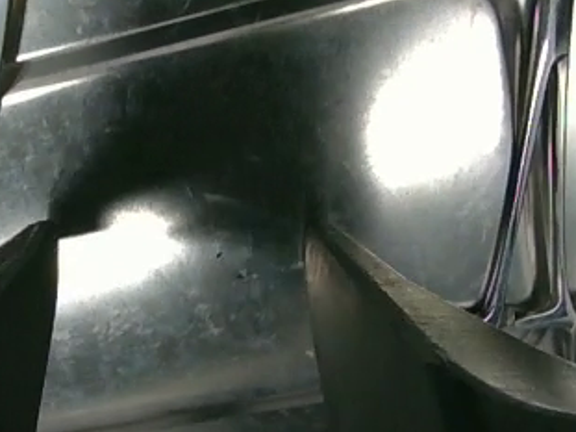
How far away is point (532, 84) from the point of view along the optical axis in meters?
0.147

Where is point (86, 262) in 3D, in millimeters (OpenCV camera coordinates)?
(-44, 10, 156)

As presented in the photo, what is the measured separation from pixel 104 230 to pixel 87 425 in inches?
2.12

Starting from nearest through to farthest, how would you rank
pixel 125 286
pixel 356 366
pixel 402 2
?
pixel 356 366, pixel 402 2, pixel 125 286

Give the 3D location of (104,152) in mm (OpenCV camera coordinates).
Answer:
(-37, -13, 144)

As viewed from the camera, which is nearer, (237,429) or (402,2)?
(402,2)

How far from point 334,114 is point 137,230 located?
0.048 m

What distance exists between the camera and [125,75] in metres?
0.137

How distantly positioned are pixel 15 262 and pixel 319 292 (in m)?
0.056

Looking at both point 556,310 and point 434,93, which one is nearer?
point 434,93

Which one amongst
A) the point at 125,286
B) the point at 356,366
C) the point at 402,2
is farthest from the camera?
the point at 125,286

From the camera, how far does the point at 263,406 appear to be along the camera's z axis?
6.97 inches

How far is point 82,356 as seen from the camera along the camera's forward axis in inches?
6.57

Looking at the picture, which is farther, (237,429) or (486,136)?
(237,429)

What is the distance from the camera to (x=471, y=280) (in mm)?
166

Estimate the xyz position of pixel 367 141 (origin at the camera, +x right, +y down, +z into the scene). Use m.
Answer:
(0.016, -0.015, 0.149)

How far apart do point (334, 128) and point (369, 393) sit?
59mm

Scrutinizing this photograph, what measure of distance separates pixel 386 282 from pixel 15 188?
0.262 ft

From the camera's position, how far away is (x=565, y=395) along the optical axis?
0.227 ft

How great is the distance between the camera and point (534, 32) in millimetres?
142

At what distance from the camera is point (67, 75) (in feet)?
0.447

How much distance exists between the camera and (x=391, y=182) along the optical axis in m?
0.153

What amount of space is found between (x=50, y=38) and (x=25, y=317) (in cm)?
5.3
